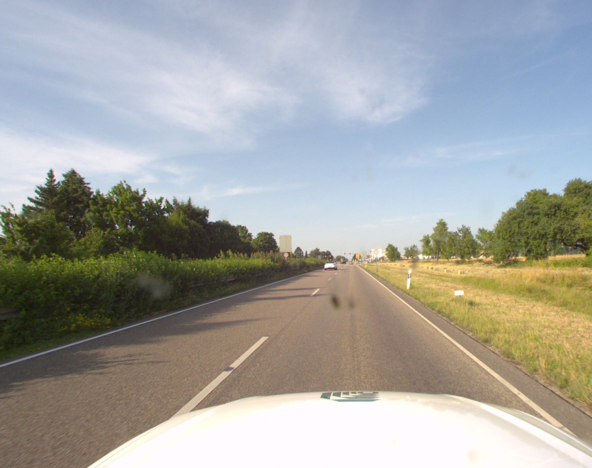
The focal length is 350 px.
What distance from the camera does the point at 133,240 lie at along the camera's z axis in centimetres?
4299

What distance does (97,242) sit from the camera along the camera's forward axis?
130 feet

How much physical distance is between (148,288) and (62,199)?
38344 mm

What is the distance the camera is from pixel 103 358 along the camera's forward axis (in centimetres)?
607

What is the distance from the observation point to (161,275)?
12515 mm

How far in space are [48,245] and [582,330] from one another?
3805 centimetres

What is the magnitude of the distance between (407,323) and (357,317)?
1.54 meters

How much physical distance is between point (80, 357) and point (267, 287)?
49.0ft

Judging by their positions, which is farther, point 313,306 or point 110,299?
point 313,306

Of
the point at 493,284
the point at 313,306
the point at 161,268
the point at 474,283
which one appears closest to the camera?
the point at 313,306

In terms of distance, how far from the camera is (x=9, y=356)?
21.2 ft

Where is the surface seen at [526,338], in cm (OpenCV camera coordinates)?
(439, 196, 607)

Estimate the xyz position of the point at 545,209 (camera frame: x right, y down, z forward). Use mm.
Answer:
(29961, -2934, 38809)

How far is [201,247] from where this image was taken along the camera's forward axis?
59.0 metres

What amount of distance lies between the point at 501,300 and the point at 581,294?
254 cm

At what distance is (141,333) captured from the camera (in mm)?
8181

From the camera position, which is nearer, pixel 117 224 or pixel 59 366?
pixel 59 366

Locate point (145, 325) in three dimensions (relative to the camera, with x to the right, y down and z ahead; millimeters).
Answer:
(-3625, 2238, 9161)

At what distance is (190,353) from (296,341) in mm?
1836

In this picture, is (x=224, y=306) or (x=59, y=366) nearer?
(x=59, y=366)

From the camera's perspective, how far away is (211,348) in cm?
633

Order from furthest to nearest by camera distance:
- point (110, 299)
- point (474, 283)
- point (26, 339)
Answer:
point (474, 283), point (110, 299), point (26, 339)

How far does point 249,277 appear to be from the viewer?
2239 centimetres
